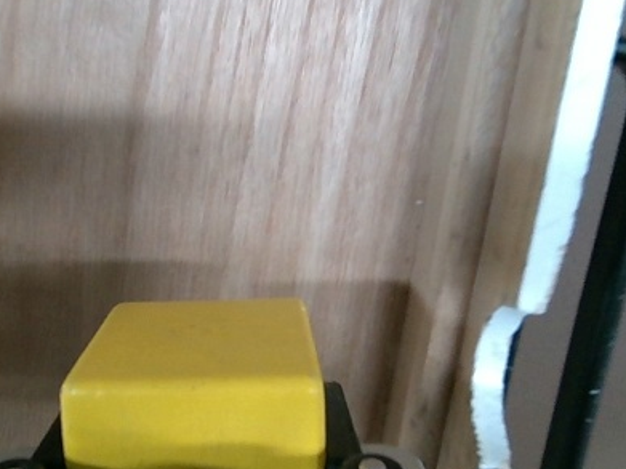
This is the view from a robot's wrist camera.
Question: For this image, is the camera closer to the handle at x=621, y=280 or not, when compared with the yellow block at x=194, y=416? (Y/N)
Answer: N.

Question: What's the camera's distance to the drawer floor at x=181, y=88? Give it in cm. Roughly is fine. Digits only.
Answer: 20

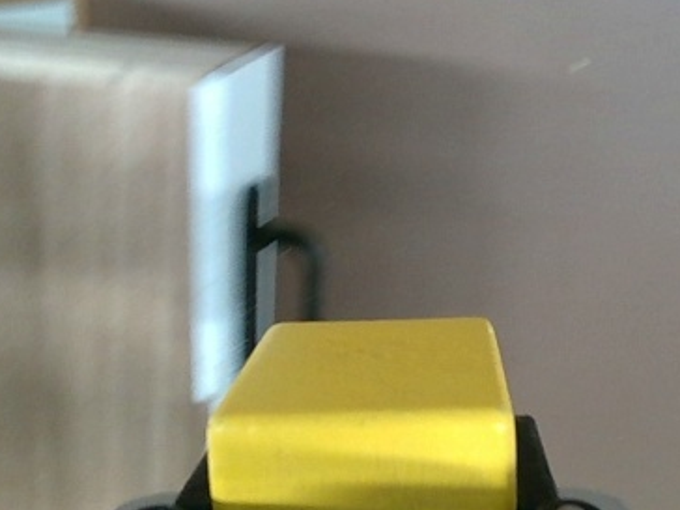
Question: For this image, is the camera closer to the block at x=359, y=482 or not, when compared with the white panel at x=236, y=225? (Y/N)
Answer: Y.

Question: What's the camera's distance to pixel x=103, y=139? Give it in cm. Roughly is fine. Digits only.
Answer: 36

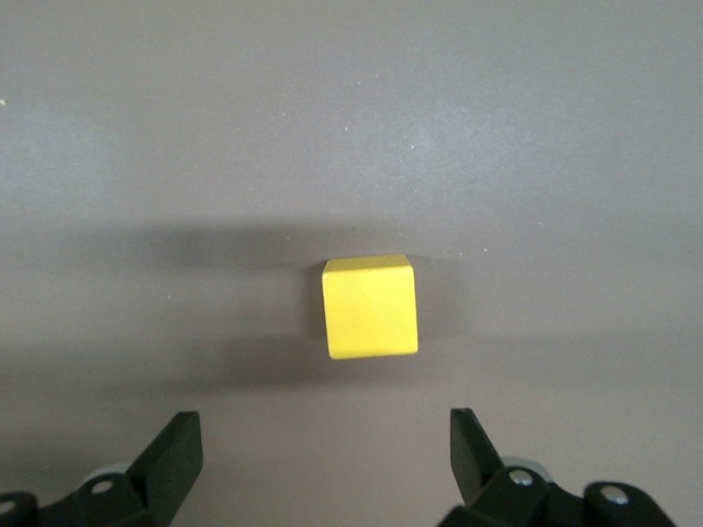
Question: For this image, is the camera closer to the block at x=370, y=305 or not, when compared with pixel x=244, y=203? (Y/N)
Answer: Y.

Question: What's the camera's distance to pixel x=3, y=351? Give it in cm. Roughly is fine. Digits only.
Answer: 28

